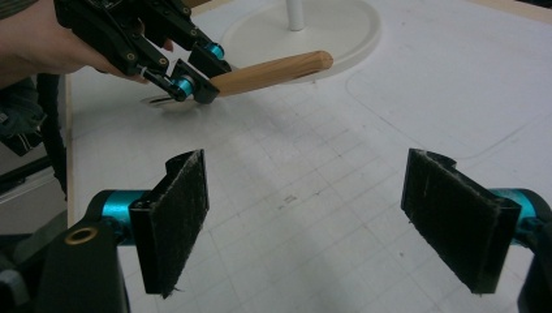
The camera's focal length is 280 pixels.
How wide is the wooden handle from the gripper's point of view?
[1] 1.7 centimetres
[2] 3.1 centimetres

1

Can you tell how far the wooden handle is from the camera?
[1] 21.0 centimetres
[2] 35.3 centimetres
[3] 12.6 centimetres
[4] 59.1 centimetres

1

